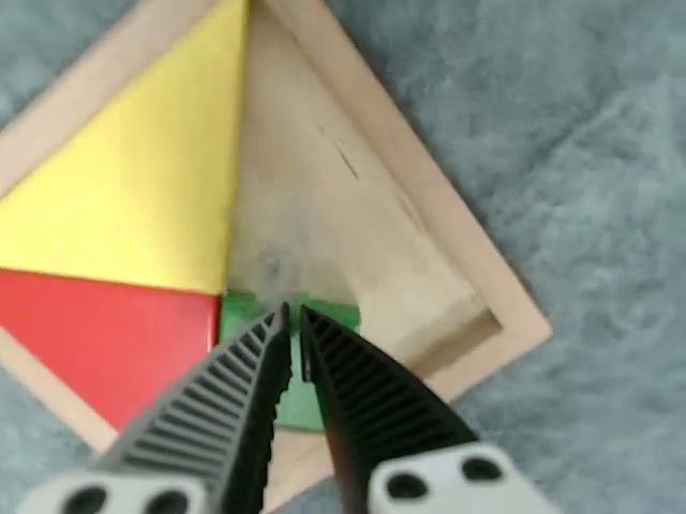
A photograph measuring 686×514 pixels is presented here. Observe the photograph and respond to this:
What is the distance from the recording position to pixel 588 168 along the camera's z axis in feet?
0.366

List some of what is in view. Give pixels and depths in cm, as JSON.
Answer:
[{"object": "large yellow triangle", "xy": [140, 181], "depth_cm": 11.1}]

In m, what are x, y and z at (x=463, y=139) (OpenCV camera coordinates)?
(0.030, -0.026, 0.112)

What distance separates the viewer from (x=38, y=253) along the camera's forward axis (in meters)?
0.117

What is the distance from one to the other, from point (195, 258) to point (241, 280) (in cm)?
1.3

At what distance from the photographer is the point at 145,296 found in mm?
120

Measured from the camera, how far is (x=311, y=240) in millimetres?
120

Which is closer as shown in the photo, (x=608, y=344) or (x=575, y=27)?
(x=575, y=27)

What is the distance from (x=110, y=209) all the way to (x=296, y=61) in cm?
5.4

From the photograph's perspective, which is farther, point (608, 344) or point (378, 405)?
point (608, 344)

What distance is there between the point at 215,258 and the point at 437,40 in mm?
70

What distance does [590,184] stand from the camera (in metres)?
0.112

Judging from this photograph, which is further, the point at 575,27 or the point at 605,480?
the point at 605,480

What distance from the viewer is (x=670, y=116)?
106mm

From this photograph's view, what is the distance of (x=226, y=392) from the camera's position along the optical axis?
0.300ft

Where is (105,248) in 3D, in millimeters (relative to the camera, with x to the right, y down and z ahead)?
(-54, -1, 117)

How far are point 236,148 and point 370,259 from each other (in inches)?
1.64

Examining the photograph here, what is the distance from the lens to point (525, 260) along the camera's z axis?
4.72 inches
